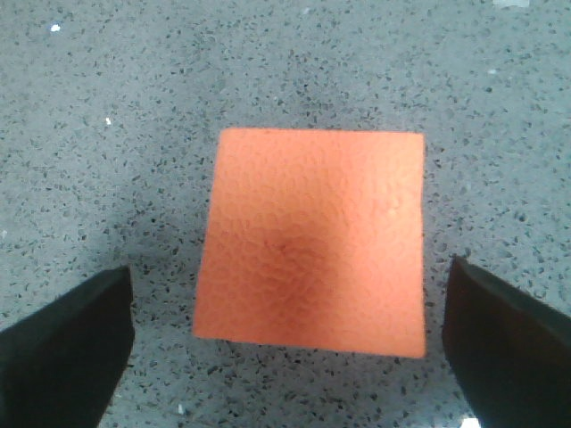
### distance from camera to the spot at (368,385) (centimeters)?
16.2 centimeters

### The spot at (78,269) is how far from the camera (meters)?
0.189 meters

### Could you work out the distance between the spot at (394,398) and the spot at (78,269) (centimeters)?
13.8 centimeters

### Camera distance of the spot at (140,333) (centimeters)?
17.8 centimeters

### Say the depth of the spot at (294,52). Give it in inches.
8.0 inches

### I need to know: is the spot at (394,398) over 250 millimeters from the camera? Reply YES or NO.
NO

